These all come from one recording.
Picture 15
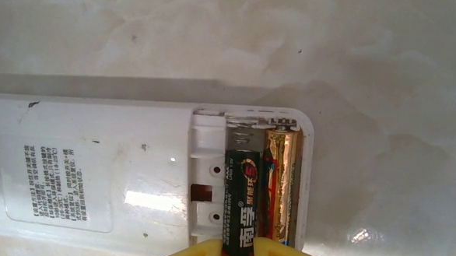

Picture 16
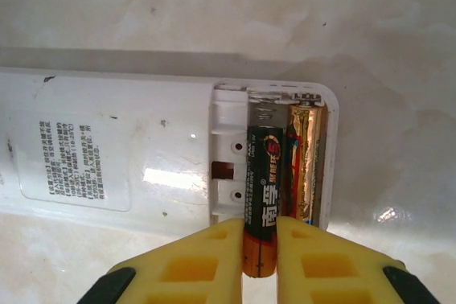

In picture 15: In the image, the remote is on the left.
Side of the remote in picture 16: left.
